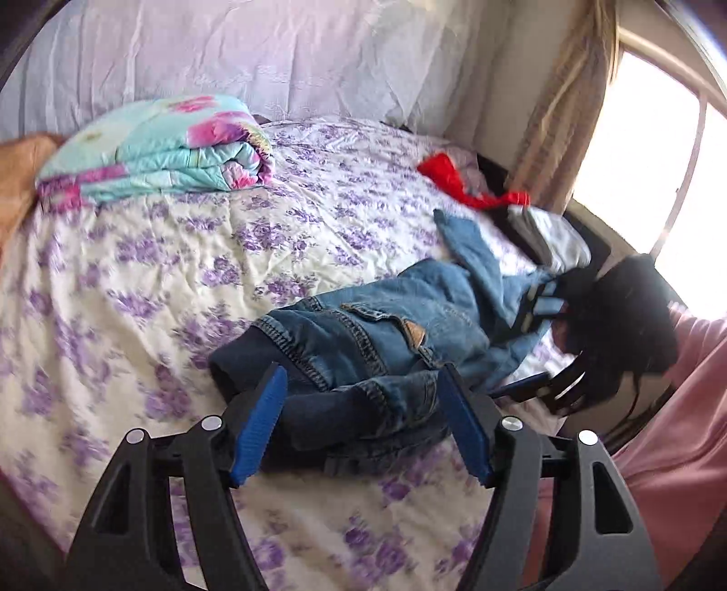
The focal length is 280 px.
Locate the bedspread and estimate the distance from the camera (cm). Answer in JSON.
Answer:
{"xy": [159, 273], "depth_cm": 23.2}

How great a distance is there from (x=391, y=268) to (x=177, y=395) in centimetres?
30.9

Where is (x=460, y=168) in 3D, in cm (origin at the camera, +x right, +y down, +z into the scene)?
(40.8, -53.5, 101.6)

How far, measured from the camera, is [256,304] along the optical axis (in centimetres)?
25.1

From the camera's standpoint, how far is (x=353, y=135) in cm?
78.3

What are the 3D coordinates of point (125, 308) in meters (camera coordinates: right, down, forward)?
(-0.209, 0.009, 0.182)

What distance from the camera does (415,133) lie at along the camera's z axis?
0.967 m

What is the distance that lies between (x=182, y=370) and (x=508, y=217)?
899 mm

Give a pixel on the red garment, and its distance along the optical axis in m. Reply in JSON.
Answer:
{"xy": [455, 182], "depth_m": 0.893}

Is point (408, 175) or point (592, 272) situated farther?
point (408, 175)

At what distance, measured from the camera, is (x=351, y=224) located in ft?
1.502

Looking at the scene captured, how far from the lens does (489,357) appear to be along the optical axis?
0.257m

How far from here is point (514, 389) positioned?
17.5cm

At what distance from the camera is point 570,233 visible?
700mm

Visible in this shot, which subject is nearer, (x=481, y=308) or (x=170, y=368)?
(x=170, y=368)

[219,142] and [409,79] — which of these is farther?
[409,79]

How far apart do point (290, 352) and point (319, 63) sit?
0.878m

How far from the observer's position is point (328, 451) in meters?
0.151

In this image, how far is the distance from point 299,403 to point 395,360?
0.246 feet
